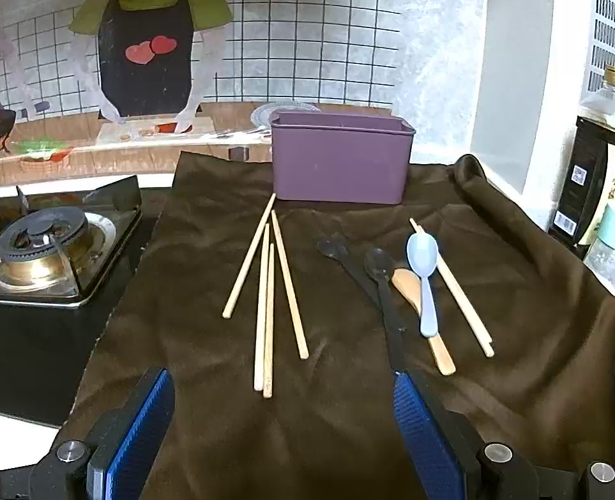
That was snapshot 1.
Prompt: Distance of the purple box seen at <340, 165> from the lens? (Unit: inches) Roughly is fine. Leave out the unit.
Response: 20

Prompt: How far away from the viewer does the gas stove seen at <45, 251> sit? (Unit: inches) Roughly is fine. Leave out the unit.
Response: 14

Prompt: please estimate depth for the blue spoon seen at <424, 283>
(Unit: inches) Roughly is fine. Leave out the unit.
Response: 15

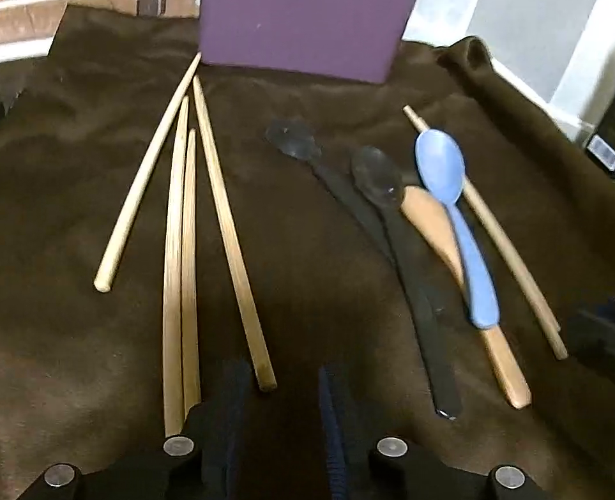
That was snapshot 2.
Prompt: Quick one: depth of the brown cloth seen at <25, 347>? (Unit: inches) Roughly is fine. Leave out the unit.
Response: 5

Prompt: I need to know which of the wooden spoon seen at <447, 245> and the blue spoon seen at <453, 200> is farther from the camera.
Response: blue spoon

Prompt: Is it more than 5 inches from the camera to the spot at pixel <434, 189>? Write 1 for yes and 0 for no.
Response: 1

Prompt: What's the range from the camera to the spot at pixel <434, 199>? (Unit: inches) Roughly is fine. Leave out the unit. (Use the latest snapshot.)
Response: 9

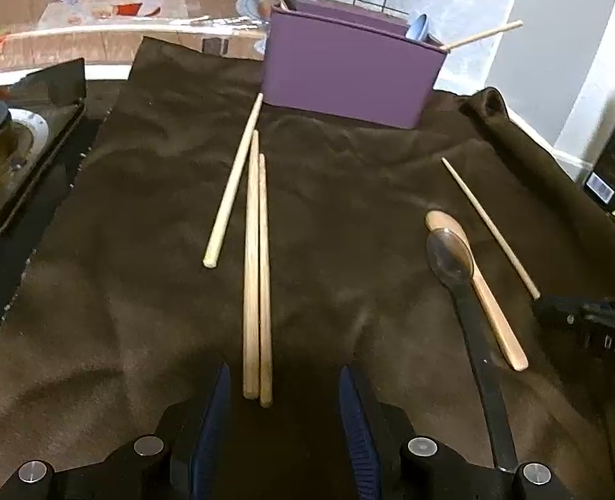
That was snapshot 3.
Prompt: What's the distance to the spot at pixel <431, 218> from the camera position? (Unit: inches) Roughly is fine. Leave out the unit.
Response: 11

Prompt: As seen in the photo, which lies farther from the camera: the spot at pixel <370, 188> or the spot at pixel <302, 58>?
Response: spot at pixel <302, 58>

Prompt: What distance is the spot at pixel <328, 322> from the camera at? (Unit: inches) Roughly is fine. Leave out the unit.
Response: 8

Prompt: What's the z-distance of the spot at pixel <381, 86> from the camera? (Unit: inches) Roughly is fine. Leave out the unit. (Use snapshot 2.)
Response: 13

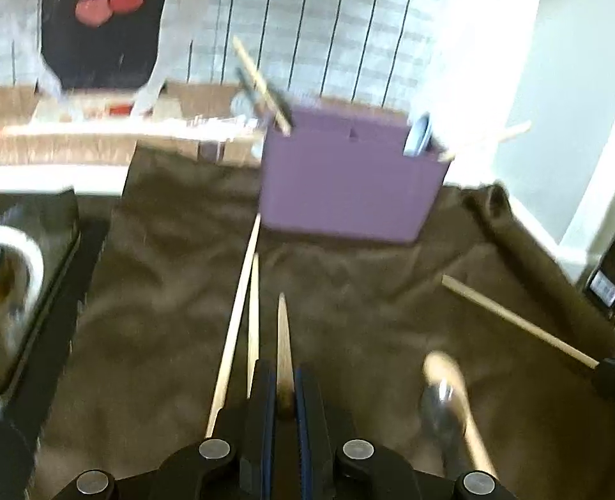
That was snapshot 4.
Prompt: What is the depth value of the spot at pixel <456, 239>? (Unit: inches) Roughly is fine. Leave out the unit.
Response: 17

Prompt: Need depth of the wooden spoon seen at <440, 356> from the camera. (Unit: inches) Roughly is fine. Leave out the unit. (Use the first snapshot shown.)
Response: 11

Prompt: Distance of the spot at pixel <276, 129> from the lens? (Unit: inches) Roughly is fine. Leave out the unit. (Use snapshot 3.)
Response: 13

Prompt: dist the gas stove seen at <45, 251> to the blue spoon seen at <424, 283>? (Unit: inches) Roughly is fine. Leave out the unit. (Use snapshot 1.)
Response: 15

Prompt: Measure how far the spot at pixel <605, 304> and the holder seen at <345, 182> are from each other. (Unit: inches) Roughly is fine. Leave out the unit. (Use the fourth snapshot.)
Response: 13

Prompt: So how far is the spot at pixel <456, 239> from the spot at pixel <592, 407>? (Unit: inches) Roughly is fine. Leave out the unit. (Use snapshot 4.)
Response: 10

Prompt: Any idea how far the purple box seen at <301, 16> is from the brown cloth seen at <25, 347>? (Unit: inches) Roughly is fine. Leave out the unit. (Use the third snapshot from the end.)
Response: 12

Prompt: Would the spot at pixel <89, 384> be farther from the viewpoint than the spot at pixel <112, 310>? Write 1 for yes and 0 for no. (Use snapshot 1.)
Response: 0

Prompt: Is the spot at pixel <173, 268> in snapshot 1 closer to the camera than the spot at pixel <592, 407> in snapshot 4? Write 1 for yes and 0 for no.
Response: 0

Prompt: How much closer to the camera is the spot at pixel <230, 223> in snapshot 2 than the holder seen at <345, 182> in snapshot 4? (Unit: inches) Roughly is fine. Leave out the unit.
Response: 7

